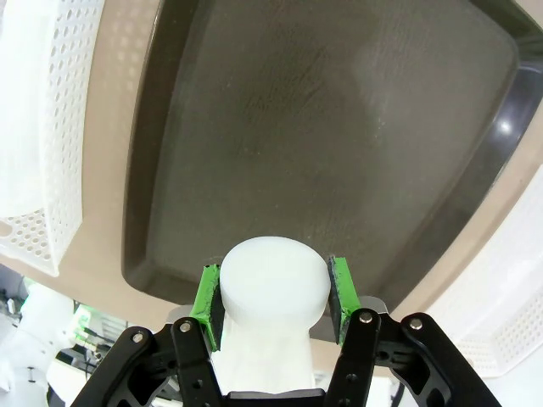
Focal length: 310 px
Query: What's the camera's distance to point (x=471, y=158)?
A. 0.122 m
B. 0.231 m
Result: B. 0.231 m
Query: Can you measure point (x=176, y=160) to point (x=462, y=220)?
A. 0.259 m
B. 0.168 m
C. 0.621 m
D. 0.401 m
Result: A. 0.259 m
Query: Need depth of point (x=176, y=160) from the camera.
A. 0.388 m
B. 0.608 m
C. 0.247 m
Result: C. 0.247 m
